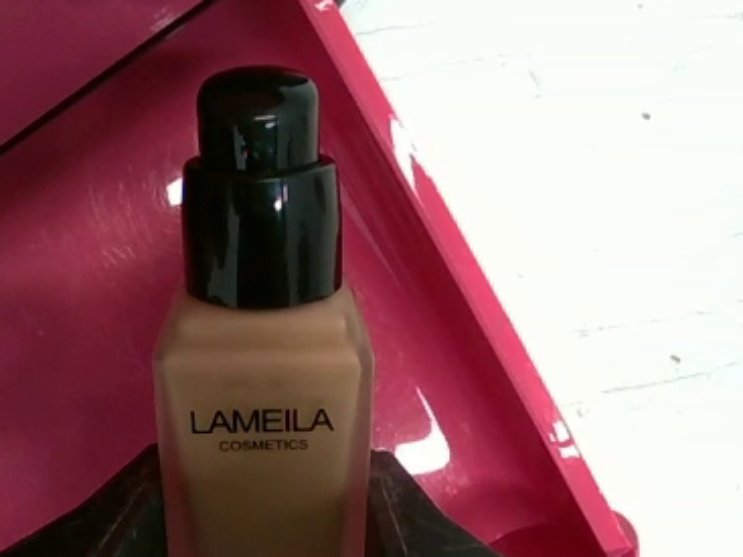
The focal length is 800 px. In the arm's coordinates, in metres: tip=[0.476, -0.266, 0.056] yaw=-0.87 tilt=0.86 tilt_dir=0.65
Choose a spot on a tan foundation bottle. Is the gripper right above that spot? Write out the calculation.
Tan foundation bottle: at (264, 363)
Spot straight below the gripper: (272, 465)
Offset right in the picture ≈ -0.002 m
Offset up in the picture ≈ 0.020 m
Picture right, in the arm's axes = (cos(yaw), sin(yaw)) = (cos(-0.87), sin(-0.87)) = (0.645, -0.764)
Picture up, in the arm's axes = (-sin(yaw), cos(yaw)) = (0.764, 0.645)
Move = offset right × picture right + offset up × picture up = -0.002 × (0.645, -0.764) + 0.020 × (0.764, 0.645) = (0.014, 0.014) m
New position = tip + move = (0.476, -0.266) + (0.014, 0.014) = (0.490, -0.252) m
Distance to move = √(0.014² + 0.014²) = 0.01980 m
Lined up (within 0.02 m)? 0.01980 < 0.02, so yes
